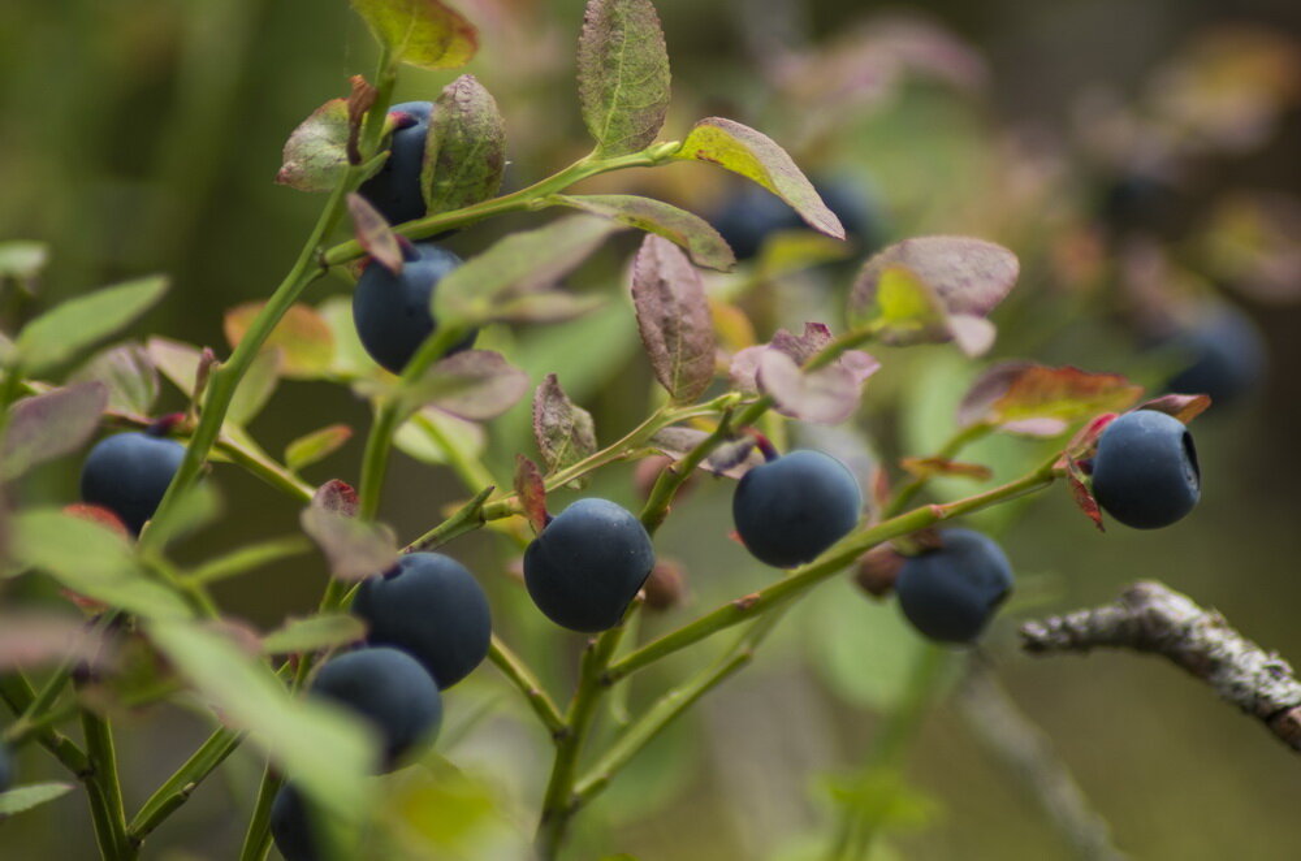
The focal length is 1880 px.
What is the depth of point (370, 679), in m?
0.096
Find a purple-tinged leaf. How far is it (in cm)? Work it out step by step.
Position in the image: (658, 224)
Opposite edges: (553, 194), (735, 255)
Span in pixels = sqrt((735 - 553)^2 + (255 - 194)^2) = 192 px
True span ≈ 1.1 cm
Distance from the camera = focal length * true span / span in pixels = 1880 * 1.1 / 192 = 10.8 cm
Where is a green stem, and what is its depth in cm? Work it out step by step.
Position in the image: (824, 570)
Opposite edges: (609, 671), (1050, 461)
Span in pixels = sqrt((1050 - 609)^2 + (671 - 461)^2) = 488 px
True span ≈ 3.0 cm
Distance from the camera = focal length * true span / span in pixels = 1880 * 3.0 / 488 = 11.6 cm
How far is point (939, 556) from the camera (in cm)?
12.6
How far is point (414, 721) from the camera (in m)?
0.097
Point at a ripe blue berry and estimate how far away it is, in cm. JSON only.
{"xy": [588, 565], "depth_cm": 10.6}
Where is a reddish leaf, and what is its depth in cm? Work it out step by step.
Position in the image: (1042, 398)
Opposite edges: (959, 405), (1141, 392)
Span in pixels = sqrt((1141 - 959)^2 + (405 - 392)^2) = 182 px
True span ≈ 1.2 cm
Distance from the camera = focal length * true span / span in pixels = 1880 * 1.2 / 182 = 12.4 cm
